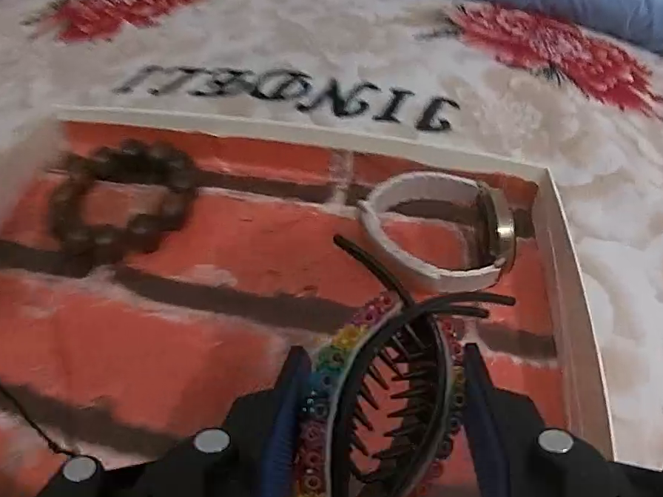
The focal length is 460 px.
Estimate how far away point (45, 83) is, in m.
0.327
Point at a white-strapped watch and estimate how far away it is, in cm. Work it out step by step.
Pixel: (418, 186)
Endpoints: (366, 232), (515, 232)
Size in the image = 515 − 366 = 149 px
Actual size ≈ 6.9 cm
Depth = focal length × actual size / size in the image = 460 × 6.9 / 149 = 21.3 cm
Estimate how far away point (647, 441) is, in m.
0.164
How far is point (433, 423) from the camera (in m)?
0.095
